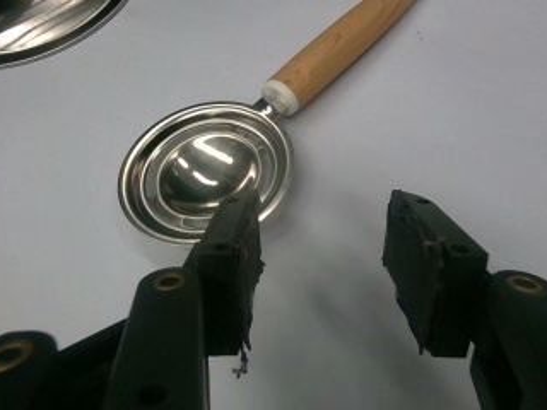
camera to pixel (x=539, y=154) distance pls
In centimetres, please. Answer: Looks like 15.5 centimetres.
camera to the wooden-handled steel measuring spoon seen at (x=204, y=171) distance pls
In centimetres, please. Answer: Looks like 15.9 centimetres.
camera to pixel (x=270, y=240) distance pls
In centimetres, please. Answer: Looks like 15.1 centimetres.
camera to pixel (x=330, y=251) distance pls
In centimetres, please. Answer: Looks like 14.6 centimetres.
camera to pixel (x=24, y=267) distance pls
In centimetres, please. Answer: Looks like 15.9 centimetres.
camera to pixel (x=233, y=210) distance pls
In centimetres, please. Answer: Looks like 9.4 centimetres.
